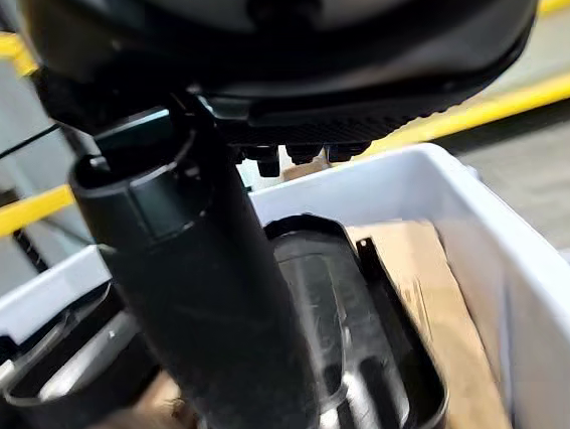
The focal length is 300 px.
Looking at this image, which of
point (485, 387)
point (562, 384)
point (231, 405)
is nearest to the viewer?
point (231, 405)

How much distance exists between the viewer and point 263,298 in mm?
82

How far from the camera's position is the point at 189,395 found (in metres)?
0.09

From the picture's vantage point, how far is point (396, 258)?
324mm

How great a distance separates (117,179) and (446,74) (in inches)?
2.49

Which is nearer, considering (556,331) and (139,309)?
(139,309)

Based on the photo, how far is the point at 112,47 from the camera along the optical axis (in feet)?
0.15

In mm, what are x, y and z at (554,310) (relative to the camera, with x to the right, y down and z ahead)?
(111, 39, 129)

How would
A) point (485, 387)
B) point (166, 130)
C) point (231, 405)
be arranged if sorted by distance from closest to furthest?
1. point (166, 130)
2. point (231, 405)
3. point (485, 387)

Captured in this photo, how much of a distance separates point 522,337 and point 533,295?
33mm

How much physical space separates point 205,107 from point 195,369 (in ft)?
0.21

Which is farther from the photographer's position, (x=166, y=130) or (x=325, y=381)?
(x=325, y=381)

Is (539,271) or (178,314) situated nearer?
(178,314)

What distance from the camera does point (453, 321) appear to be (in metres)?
0.24

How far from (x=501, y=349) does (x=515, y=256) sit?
0.07 metres

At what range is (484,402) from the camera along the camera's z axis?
18.2cm

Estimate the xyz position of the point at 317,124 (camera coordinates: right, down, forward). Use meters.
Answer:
(0.007, -0.021, 0.070)

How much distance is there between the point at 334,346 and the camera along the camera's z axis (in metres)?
0.19

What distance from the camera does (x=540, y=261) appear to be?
15.0 cm

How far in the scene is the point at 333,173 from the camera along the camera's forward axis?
0.40m

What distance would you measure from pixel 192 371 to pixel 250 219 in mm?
43

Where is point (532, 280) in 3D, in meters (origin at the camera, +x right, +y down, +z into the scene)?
(0.114, 0.030, 0.145)
